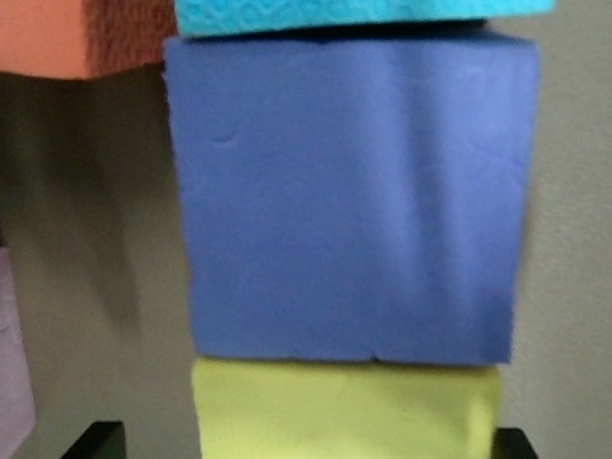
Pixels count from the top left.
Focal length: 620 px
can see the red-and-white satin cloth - N
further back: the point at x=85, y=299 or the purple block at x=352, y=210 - the point at x=85, y=299
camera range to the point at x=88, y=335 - 19 centimetres
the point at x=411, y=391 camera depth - 12 centimetres
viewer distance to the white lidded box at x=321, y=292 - white lidded box not visible
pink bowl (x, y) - pink bowl not found
